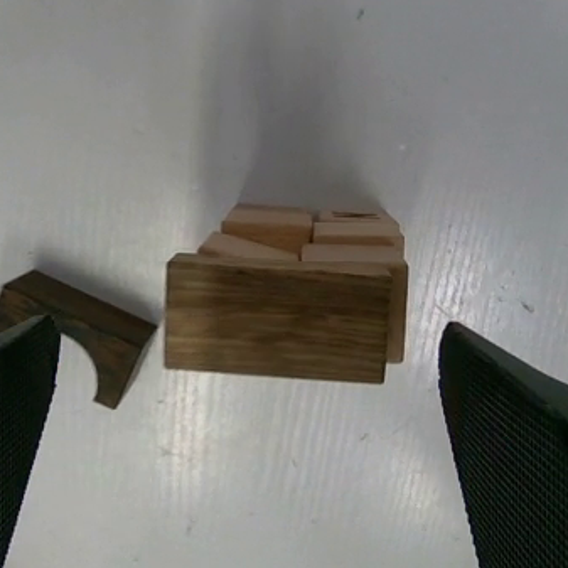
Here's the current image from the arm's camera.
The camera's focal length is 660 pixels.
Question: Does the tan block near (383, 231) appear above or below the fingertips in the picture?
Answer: Above.

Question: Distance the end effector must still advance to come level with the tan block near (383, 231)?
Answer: Roughly 66 millimeters.

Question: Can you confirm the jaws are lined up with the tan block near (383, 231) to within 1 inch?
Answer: No.

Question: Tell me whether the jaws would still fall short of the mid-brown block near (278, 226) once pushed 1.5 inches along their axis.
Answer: Yes.

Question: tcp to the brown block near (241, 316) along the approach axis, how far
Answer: Roughly 16 millimeters.

